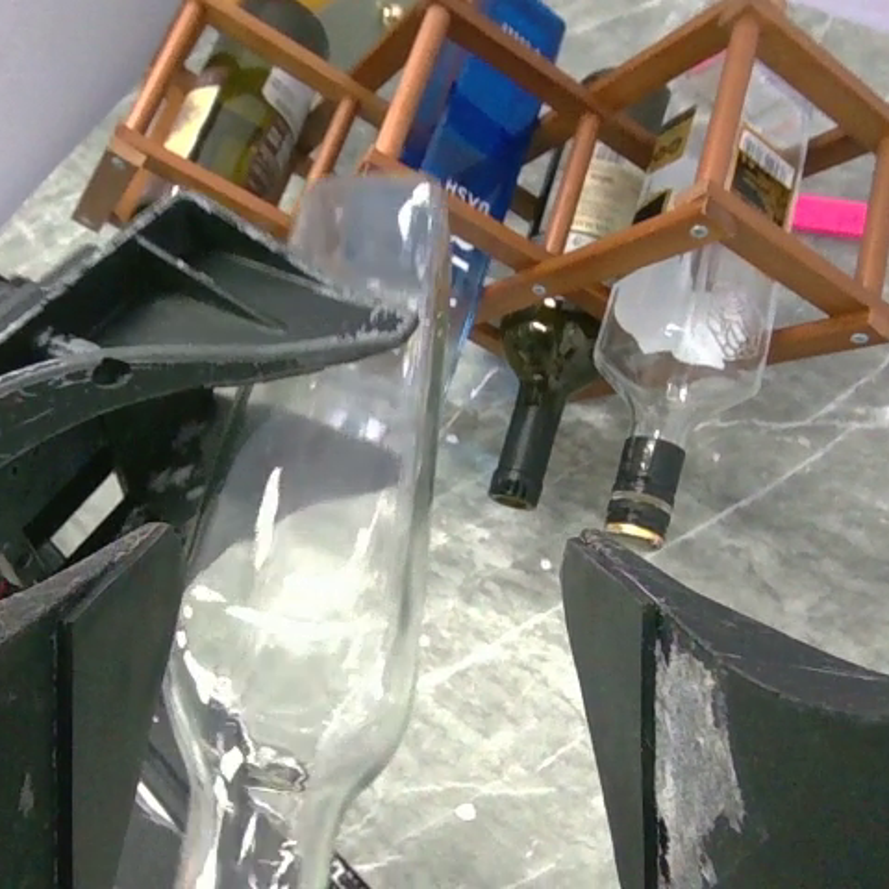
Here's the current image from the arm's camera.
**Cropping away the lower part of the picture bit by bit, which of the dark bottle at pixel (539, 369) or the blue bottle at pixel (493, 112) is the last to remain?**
The blue bottle

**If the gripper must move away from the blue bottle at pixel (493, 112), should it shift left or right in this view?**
Left

